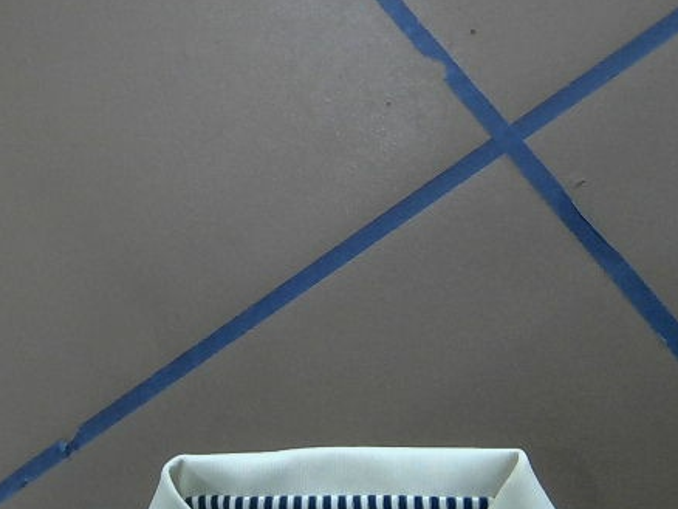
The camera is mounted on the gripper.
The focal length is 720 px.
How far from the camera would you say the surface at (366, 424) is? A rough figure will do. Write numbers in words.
Thirty-three centimetres
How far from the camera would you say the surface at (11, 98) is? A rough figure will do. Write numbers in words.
Forty-two centimetres
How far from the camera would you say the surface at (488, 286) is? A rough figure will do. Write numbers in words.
Thirty-three centimetres
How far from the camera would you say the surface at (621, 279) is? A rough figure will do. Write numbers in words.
Thirty-two centimetres
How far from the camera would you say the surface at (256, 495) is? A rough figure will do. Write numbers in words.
Thirty-one centimetres
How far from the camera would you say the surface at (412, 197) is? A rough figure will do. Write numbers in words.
Thirty-five centimetres
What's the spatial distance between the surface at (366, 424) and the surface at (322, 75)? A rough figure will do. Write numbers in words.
Eighteen centimetres
